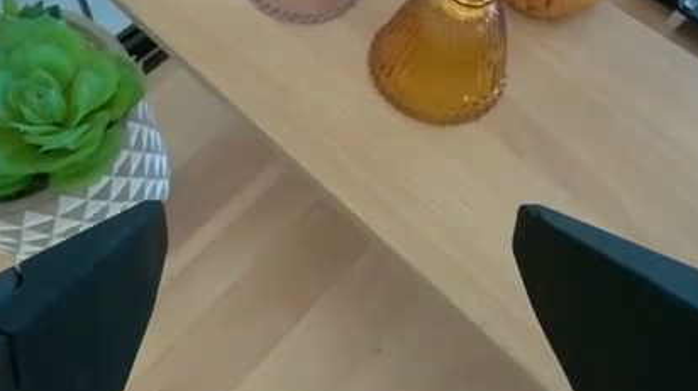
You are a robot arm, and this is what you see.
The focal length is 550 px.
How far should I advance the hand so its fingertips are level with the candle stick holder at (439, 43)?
15.1 cm.
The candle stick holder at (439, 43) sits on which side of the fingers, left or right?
Right.
